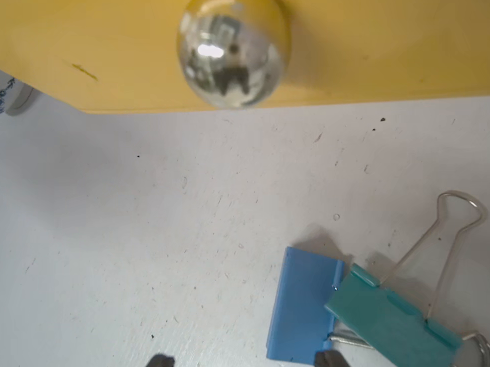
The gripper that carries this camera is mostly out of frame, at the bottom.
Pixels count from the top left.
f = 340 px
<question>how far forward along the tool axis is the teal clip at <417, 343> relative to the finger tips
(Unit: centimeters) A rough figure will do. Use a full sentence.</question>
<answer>Along where the gripper points, the separation between its tips and the teal clip at <417, 343> is 3 cm.</answer>
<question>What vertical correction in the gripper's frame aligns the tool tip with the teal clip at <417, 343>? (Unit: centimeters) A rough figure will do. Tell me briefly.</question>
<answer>It's 3 cm down.</answer>
